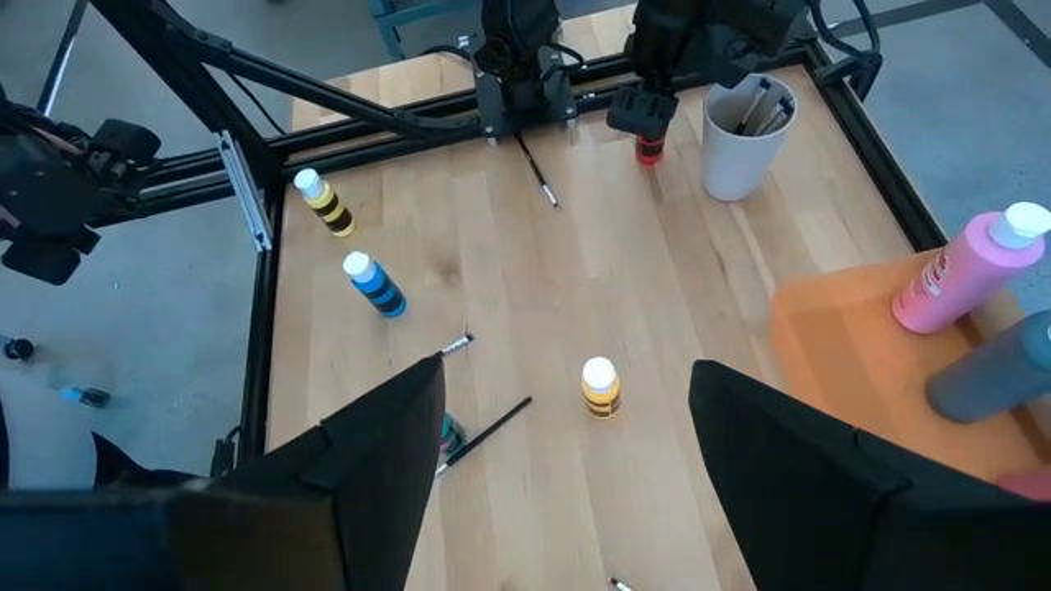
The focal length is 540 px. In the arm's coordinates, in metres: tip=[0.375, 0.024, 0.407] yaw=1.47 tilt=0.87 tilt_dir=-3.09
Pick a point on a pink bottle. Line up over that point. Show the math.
Pink bottle: at (997, 247)
Spot straight below the gripper: (620, 536)
Offset right in the picture ≈ 0.296 m
Offset up in the picture ≈ 0.184 m
Picture right, in the arm's axes = (cos(yaw), sin(yaw)) = (cos(1.47), sin(1.47)) = (0.101, 0.995)
Picture up, in the arm's axes = (-sin(yaw), cos(yaw)) = (-0.995, 0.101)
Move = offset right × picture right + offset up × picture up = 0.296 × (0.101, 0.995) + 0.184 × (-0.995, 0.101) = (-0.153, 0.313) m
Goal = tip + move = (0.375, 0.024) + (-0.153, 0.313) = (0.222, 0.337) m
Length of the move = √((-0.153)² + 0.313²) = 0.348 m
Lined up to begin with (within 0.02 m)? 0.348 ≥ 0.02, so no
